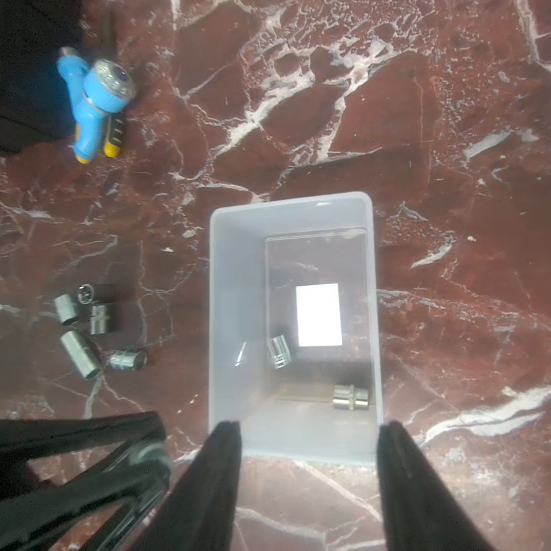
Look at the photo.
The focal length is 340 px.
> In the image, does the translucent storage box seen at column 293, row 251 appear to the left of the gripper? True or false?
true
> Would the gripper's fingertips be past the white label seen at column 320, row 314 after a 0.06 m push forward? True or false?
false
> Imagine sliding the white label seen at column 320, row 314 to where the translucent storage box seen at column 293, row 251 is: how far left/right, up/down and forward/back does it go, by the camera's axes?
0.022 m to the left, 0.047 m up, 0.013 m forward
